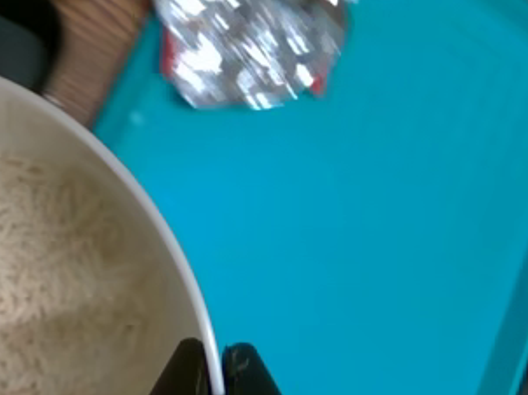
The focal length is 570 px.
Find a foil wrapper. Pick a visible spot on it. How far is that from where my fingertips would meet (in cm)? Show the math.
Where the fingertips would meet: pixel (211, 367), depth ≈ 9.5 cm
Foil wrapper: pixel (252, 35), depth ≈ 30.6 cm
Forward = object depth - fingertip depth = 30.6 - 9.5 = 21.1 cm
Right of the fingertips ≈ 2.0 cm
Down from the fingertips ≈ -10.4 cm
Total distance = √(forward² + right² + down²) = √(21.1² + 2.0² + (-10.4)²) = 23.6 cm
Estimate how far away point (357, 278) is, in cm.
34.2
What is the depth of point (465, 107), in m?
0.372
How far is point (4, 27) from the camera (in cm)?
29.8
